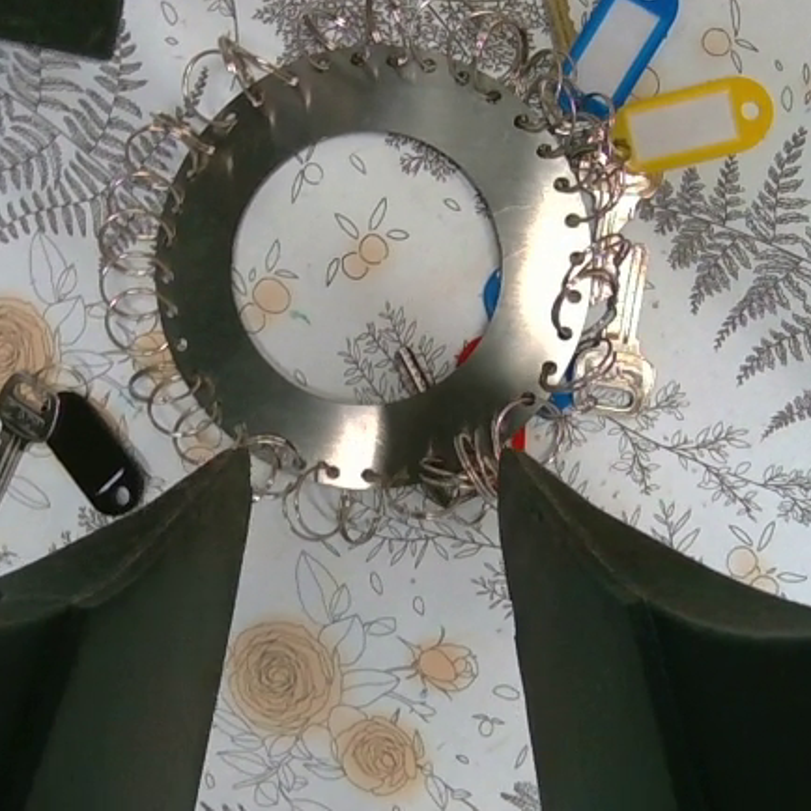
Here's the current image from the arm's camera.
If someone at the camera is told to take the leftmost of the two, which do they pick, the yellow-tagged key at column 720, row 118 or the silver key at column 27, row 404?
the silver key
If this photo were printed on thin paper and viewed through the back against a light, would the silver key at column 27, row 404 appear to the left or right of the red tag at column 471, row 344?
right
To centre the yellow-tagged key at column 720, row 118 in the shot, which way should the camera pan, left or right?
right
